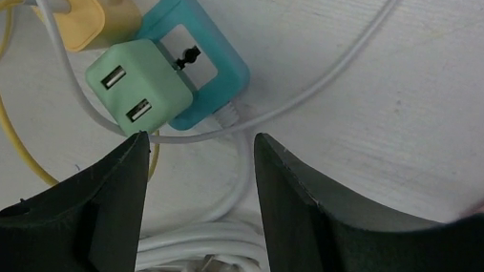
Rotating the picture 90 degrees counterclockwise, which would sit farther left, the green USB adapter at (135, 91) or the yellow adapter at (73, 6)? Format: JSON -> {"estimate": "the yellow adapter"}
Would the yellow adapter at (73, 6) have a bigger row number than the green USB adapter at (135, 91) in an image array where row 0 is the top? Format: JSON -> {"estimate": "no"}
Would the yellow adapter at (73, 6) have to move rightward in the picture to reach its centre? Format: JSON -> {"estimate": "yes"}
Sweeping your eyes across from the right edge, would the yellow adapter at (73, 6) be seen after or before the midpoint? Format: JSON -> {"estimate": "after"}
